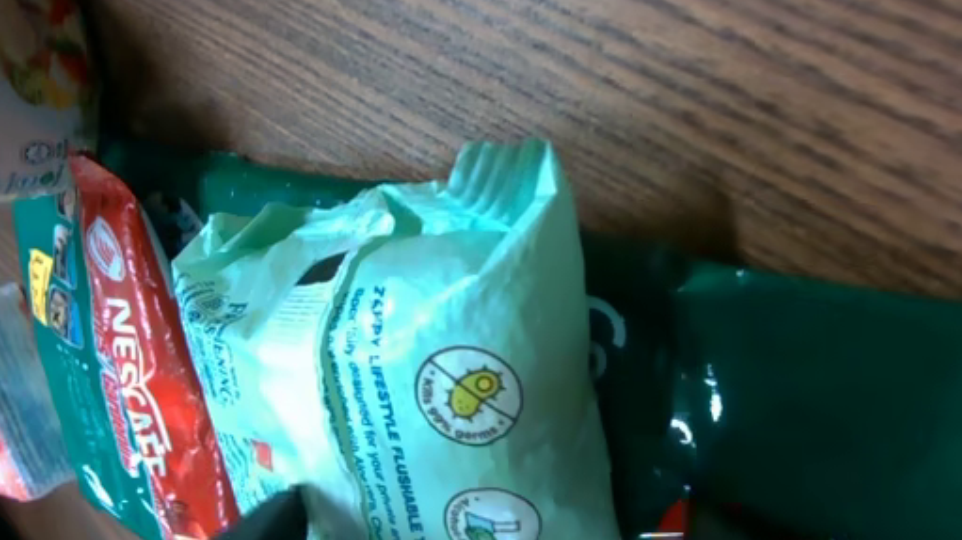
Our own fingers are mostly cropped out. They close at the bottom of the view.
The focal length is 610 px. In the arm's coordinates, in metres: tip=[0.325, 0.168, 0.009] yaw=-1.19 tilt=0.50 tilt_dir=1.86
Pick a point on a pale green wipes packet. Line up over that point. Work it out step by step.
Pale green wipes packet: at (445, 429)
Where the gripper would land: (494, 520)
Gap right in the picture ≈ 0.001 m
Gap up in the picture ≈ 0.025 m
Picture right, in the arm's axes = (cos(yaw), sin(yaw)) = (cos(-1.19), sin(-1.19)) = (0.372, -0.928)
Picture up, in the arm's axes = (-sin(yaw), cos(yaw)) = (0.928, 0.372)
Move = gap right · picture right + gap up · picture up = 0.001 · (0.372, -0.928) + 0.025 · (0.928, 0.372) = (0.024, 0.008) m
Goal = tip + move = (0.325, 0.168) + (0.024, 0.008) = (0.349, 0.176) m
Length of the move = √(0.024² + 0.008²) = 0.025 m
Lined up already (within 0.02 m)? 0.025 ≥ 0.02, so no
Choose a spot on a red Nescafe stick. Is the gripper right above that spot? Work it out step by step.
Red Nescafe stick: at (136, 394)
Where the gripper would land: (494, 520)
Gap right in the picture ≈ -0.102 m
Gap up in the picture ≈ -0.011 m (measured in the arm's xy plane; from this camera angle, the point appears above the landing spot)
Picture right, in the arm's axes = (cos(yaw), sin(yaw)) = (cos(-1.19), sin(-1.19)) = (0.372, -0.928)
Picture up, in the arm's axes = (-sin(yaw), cos(yaw)) = (0.928, 0.372)
Move = gap right · picture right + gap up · picture up = -0.102 · (0.372, -0.928) + (-0.011) · (0.928, 0.372) = (-0.048, 0.091) m
Goal = tip + move = (0.325, 0.168) + (-0.048, 0.091) = (0.277, 0.259) m
Length of the move = √((-0.048)² + 0.091²) = 0.103 m
Lined up (within 0.02 m)? 0.103 ≥ 0.02, so no
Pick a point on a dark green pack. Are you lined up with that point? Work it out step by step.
Dark green pack: at (878, 429)
Where the gripper would land: (494, 520)
Gap right in the picture ≈ 0.047 m
Gap up in the picture ≈ 0.023 m
Picture right, in the arm's axes = (cos(yaw), sin(yaw)) = (cos(-1.19), sin(-1.19)) = (0.372, -0.928)
Picture up, in the arm's axes = (-sin(yaw), cos(yaw)) = (0.928, 0.372)
Move = gap right · picture right + gap up · picture up = 0.047 · (0.372, -0.928) + 0.023 · (0.928, 0.372) = (0.039, -0.035) m
Goal = tip + move = (0.325, 0.168) + (0.039, -0.035) = (0.364, 0.133) m
Length of the move = √(0.039² + (-0.035)²) = 0.052 m
Lined up (within 0.02 m)? 0.052 ≥ 0.02, so no
